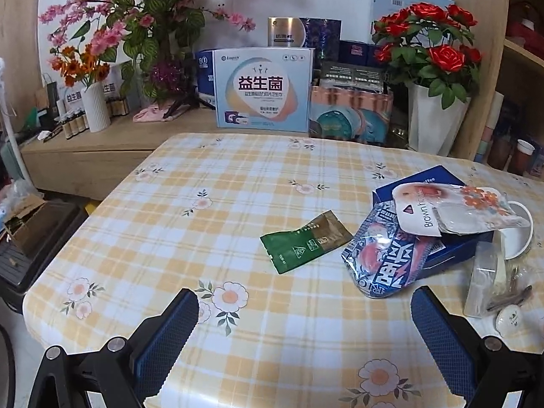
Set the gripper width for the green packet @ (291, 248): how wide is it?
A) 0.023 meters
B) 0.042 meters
B

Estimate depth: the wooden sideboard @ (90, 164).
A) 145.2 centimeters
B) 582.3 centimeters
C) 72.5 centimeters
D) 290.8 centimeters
C

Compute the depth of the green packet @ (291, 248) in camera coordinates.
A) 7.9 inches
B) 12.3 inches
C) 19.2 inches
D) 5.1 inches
B

